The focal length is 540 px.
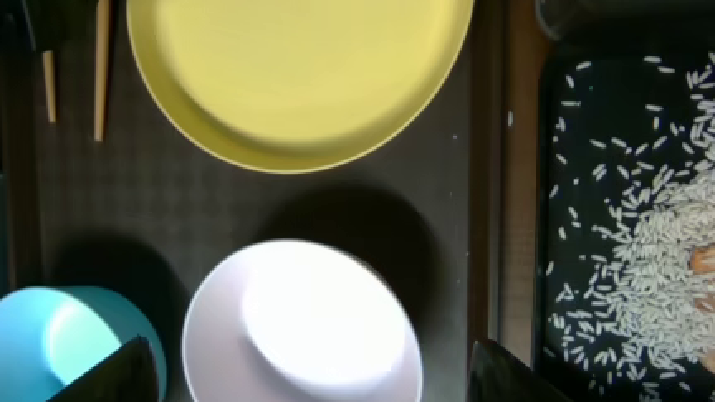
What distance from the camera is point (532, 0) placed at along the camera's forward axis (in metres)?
0.259

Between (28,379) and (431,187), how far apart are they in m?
0.281

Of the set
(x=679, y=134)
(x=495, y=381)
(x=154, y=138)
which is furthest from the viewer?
(x=154, y=138)

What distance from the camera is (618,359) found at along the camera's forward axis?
27.0cm

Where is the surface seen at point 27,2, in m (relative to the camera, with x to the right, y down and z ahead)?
(-0.143, -0.086, 0.217)

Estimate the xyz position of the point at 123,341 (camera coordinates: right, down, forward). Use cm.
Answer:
(-12.7, 7.6, 28.1)

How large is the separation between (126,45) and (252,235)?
0.451ft

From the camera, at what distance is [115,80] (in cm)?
31.1

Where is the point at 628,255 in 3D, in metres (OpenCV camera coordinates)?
(0.126, 0.025, 0.263)

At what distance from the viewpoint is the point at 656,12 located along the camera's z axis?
249 mm

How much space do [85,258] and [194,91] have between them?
13.2 centimetres

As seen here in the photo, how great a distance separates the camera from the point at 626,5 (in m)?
0.249

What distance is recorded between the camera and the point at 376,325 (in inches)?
11.40

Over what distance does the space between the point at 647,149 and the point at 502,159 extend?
0.207ft

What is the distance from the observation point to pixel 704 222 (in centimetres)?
25.4

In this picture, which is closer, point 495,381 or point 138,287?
point 495,381

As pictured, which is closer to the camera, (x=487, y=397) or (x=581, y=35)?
(x=487, y=397)

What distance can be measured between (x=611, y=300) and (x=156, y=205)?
0.818 feet

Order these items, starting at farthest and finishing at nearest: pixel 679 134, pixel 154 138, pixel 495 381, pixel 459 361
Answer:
1. pixel 154 138
2. pixel 459 361
3. pixel 679 134
4. pixel 495 381

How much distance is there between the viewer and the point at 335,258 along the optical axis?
0.289 m

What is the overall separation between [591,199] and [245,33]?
196 mm

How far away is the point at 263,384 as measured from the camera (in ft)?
0.991

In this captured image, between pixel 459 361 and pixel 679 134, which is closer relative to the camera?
pixel 679 134
